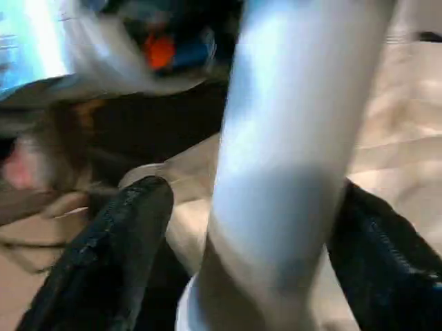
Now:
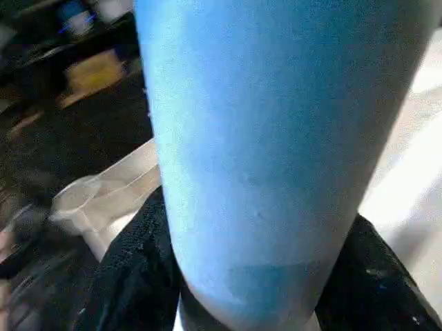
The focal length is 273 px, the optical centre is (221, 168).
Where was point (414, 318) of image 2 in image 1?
out of view
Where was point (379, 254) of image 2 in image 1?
on the gripper
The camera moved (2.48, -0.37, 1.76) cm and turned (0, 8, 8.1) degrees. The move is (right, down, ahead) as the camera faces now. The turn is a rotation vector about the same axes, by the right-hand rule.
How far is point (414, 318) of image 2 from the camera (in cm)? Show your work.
In image 1: out of view, so can't triangulate
Depth by eye ~ 5.4 cm
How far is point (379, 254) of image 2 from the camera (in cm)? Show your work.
In image 1: it moves with the camera, so can't triangulate
Depth by eye ~ 6.6 cm
